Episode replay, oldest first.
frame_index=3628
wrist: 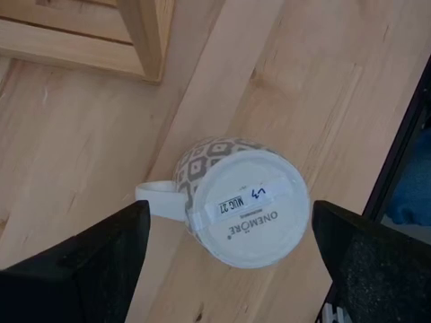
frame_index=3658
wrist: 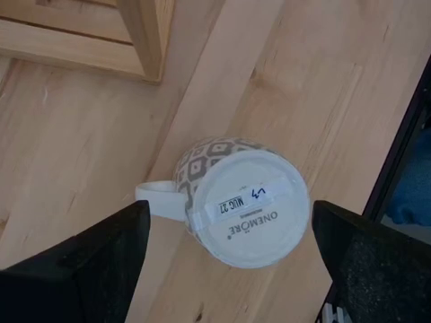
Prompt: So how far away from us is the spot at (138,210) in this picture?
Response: 9.3 centimeters

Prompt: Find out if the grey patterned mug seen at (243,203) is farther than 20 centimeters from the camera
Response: nope

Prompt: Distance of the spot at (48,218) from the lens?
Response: 23.6 centimeters

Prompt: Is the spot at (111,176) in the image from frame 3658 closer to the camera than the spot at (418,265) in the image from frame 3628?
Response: nope

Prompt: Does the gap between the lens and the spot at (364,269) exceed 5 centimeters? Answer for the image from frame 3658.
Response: yep

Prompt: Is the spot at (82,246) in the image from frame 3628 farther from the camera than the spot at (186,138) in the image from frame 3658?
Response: nope

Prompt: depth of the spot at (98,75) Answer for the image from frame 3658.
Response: 23.7 centimeters

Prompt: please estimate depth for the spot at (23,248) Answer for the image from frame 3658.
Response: 23.4 centimeters

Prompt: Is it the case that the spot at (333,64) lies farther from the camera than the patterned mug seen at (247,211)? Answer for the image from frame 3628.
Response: yep

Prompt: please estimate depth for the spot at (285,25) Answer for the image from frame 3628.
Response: 25.8 centimeters

